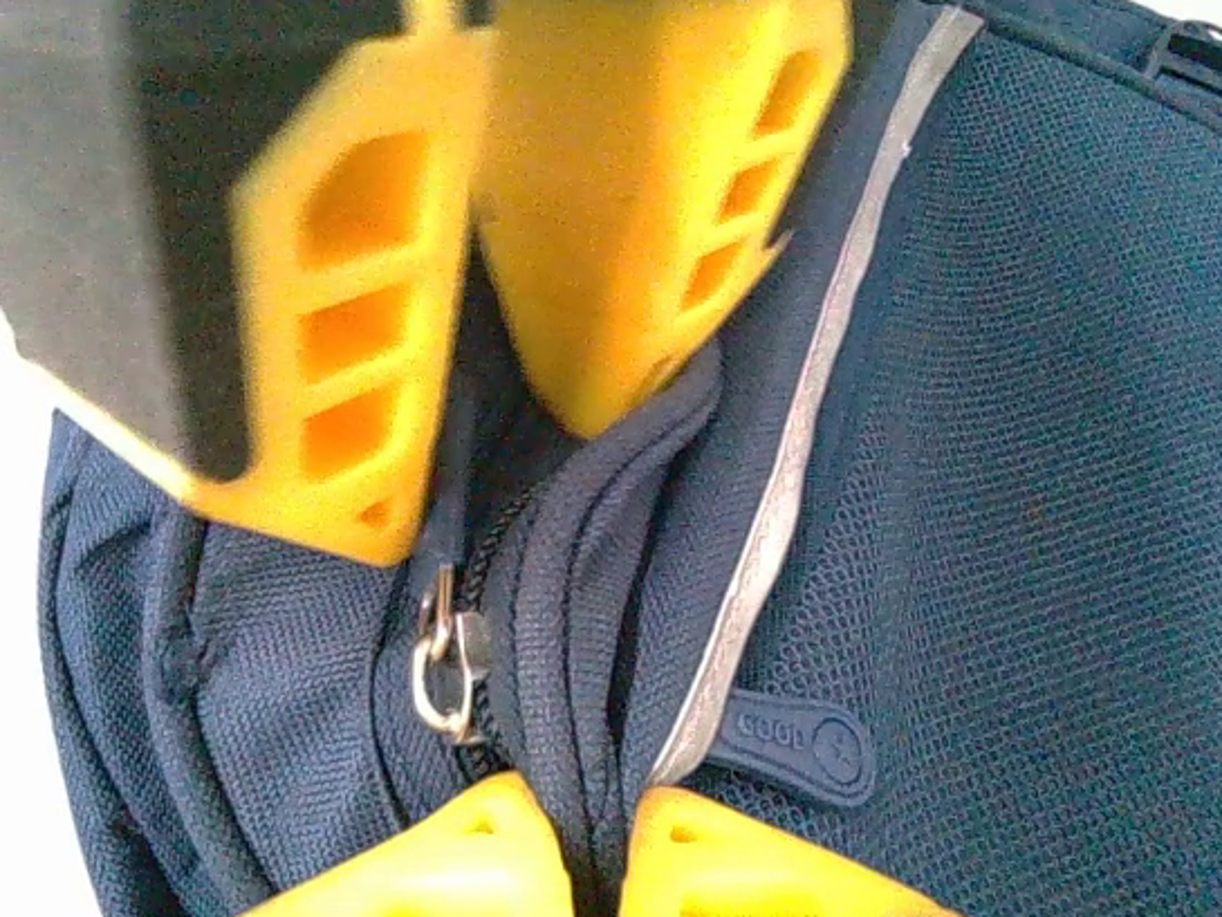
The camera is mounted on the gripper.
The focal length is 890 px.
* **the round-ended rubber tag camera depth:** 111 mm
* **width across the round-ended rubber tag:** 12 mm
